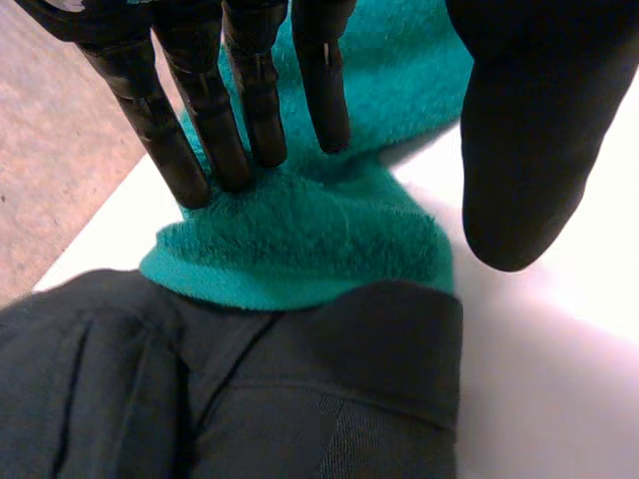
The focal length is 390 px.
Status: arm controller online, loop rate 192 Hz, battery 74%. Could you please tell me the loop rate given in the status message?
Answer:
192 Hz
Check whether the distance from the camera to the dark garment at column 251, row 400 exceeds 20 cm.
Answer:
No
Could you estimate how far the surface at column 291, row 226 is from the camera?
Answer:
It's about 14.6 cm away.
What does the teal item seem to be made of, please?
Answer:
It seems to be made of a soft, fuzzy fabric, like terry cloth or fleece.
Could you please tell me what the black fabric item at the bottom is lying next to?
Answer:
A teal cloth
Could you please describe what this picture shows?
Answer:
A black robotic hand reaches over a fuzzy teal cloth and a black fabric item lying on a white surface, with a speckled brownish area at the upper left.
